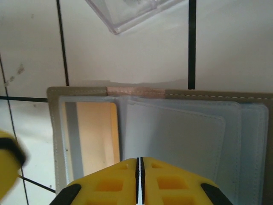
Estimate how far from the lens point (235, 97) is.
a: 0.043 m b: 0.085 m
b
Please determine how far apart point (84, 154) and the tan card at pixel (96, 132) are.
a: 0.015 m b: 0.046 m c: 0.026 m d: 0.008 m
c
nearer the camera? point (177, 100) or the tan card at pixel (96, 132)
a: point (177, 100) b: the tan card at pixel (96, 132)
a
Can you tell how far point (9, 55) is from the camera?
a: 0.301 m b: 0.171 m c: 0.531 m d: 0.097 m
b
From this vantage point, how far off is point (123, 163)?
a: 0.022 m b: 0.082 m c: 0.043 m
b
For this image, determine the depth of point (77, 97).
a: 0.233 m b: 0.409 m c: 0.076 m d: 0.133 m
d
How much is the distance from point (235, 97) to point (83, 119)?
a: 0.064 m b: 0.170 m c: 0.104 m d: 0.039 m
c
